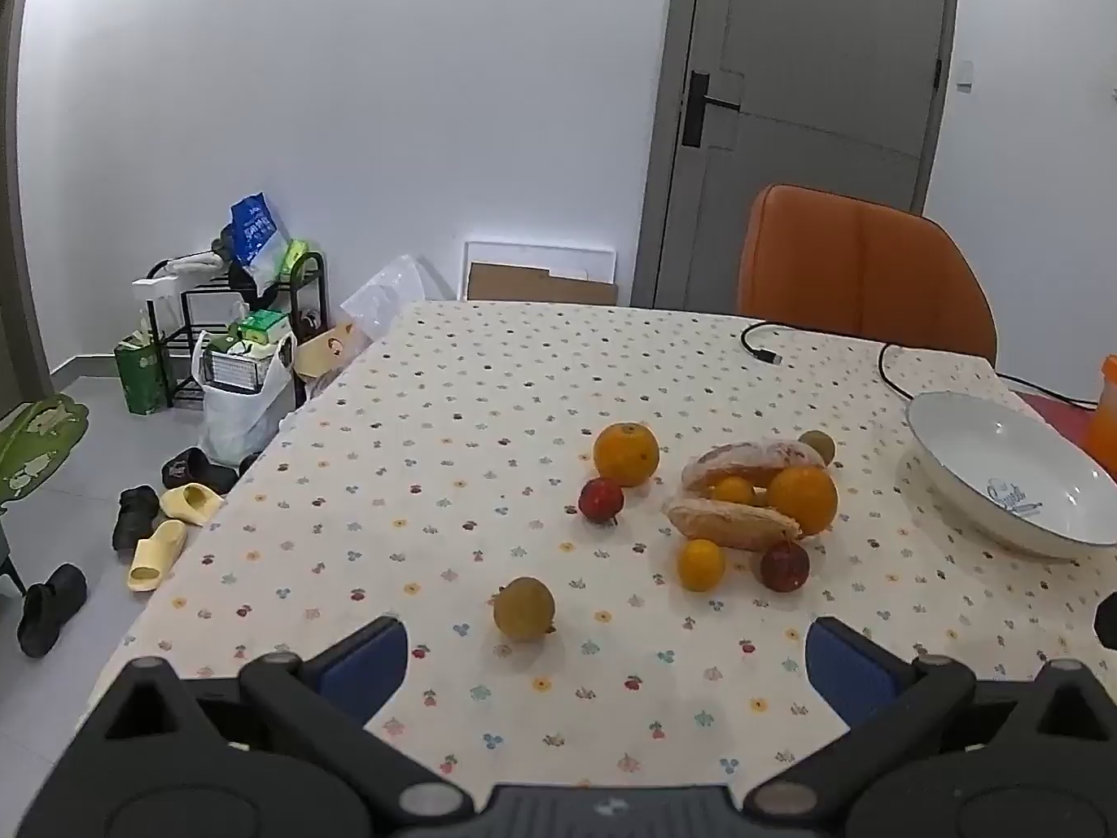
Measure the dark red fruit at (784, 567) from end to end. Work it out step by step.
Real span ≈ 2.5 cm
Endpoints: (784, 541), (784, 592)
Span in pixels = 592 − 541 = 51 px
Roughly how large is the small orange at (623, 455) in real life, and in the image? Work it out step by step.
Real span ≈ 3.8 cm
Endpoints: (593, 455), (659, 455)
Span in pixels = 659 − 593 = 66 px
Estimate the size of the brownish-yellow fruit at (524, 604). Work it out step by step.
Real span ≈ 2.7 cm
Endpoints: (524, 576), (524, 640)
Span in pixels = 640 − 576 = 64 px
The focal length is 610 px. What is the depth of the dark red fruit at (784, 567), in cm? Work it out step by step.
Distance from the camera = focal length × real span ÷ span in pixels = 610 × 2.5 ÷ 51 = 29.9 cm
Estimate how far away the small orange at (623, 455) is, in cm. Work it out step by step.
Distance from the camera = focal length × real span ÷ span in pixels = 610 × 3.8 ÷ 66 = 35.1 cm
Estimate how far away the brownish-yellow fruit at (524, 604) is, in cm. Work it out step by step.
Distance from the camera = focal length × real span ÷ span in pixels = 610 × 2.7 ÷ 64 = 25.7 cm
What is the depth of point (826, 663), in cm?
12.8
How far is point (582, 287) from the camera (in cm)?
173.7
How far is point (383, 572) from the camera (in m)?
0.277
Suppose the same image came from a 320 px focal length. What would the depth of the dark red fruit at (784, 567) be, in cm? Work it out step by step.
Distance from the camera = focal length × real span ÷ span in pixels = 320 × 2.5 ÷ 51 = 15.7 cm
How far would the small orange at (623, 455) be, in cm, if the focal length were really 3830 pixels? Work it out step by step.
Distance from the camera = focal length × real span ÷ span in pixels = 3830 × 3.8 ÷ 66 = 220.5 cm
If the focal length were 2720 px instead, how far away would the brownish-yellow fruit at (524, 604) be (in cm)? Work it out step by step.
Distance from the camera = focal length × real span ÷ span in pixels = 2720 × 2.7 ÷ 64 = 114.8 cm
